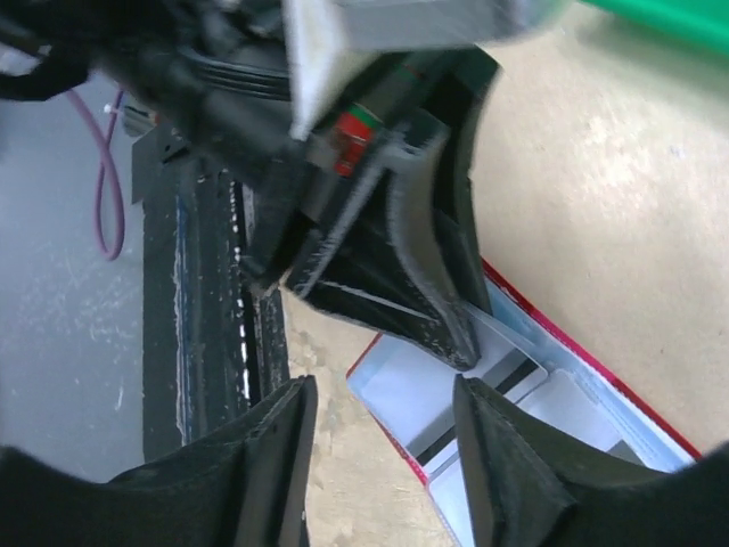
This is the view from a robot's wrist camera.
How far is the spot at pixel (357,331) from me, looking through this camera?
~11.4 in.

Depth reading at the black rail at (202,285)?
~14.9 in.

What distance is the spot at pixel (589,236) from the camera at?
~8.7 in.

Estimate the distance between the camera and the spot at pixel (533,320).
~8.6 in.

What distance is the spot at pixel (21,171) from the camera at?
~25.2 in.

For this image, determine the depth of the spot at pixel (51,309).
~20.1 in.

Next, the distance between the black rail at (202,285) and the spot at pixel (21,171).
~16.9 in.

